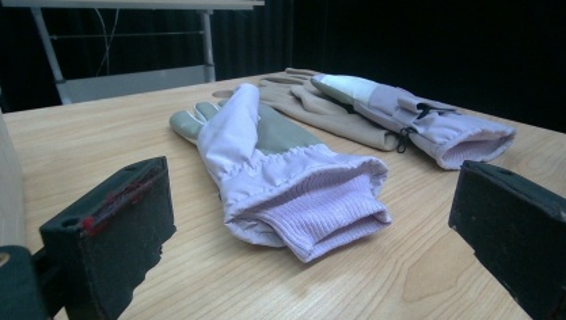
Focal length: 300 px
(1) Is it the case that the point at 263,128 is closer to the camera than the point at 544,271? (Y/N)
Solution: N.
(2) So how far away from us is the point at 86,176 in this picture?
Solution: 24.9 centimetres.
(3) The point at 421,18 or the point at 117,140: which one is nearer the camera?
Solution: The point at 117,140.
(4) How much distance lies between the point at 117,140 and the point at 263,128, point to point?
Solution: 15.9 centimetres.
